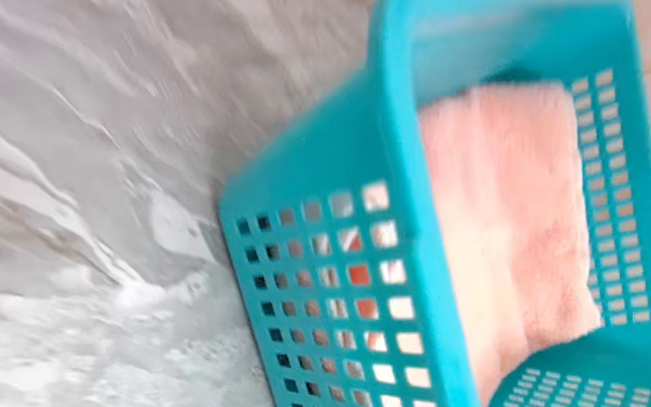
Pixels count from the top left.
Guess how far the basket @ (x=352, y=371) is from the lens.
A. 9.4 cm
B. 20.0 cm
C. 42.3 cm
B

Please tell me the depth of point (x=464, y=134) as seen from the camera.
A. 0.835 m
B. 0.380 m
B

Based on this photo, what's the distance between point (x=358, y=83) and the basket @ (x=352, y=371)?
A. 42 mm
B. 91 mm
B

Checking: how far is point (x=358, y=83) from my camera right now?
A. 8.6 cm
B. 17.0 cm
B

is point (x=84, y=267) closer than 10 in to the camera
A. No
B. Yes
B

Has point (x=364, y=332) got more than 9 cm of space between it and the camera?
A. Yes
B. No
A

